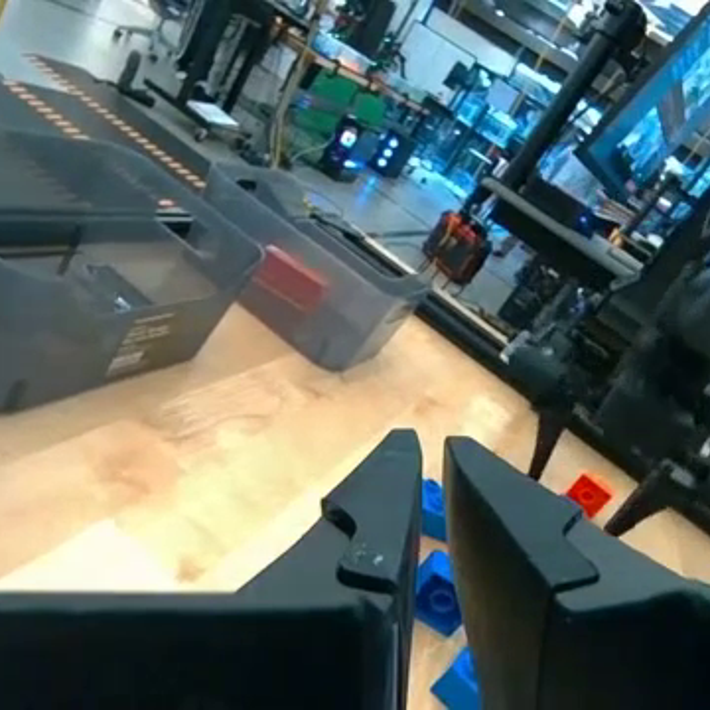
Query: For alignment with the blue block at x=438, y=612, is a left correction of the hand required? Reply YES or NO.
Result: NO.
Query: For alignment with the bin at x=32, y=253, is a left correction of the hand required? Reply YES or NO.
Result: YES.
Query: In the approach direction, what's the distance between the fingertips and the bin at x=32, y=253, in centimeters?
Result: 32.4 cm.
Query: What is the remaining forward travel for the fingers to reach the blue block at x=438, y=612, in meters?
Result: 0.178 m.
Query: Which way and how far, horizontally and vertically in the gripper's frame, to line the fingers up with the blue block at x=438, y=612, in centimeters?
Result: Right: 2.5 cm, down: 18.7 cm.
